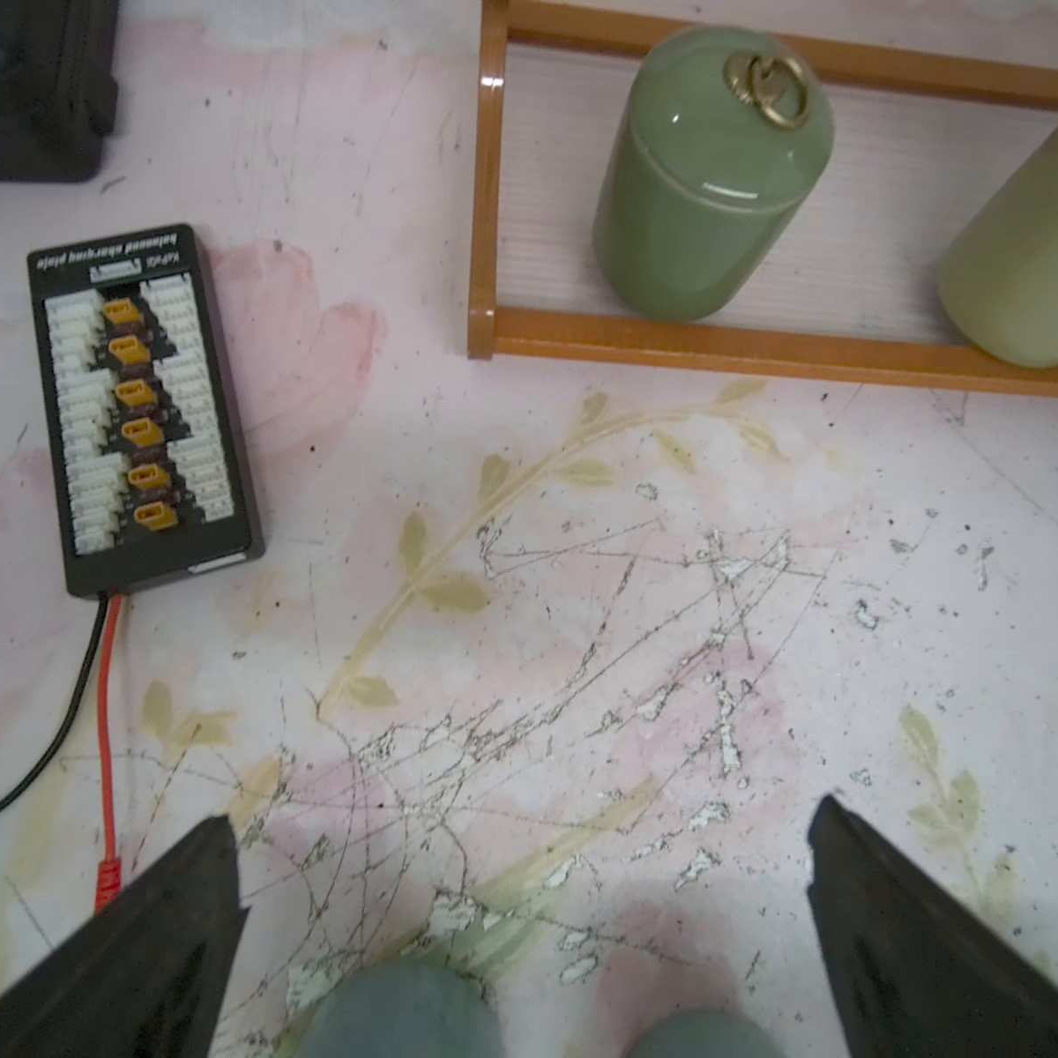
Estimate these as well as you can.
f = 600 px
The physical length of the black connector board comes to roughly 0.143 m.
Measured from the camera, the closer of the black connector board and the sage green canister near (726, 137) is the sage green canister.
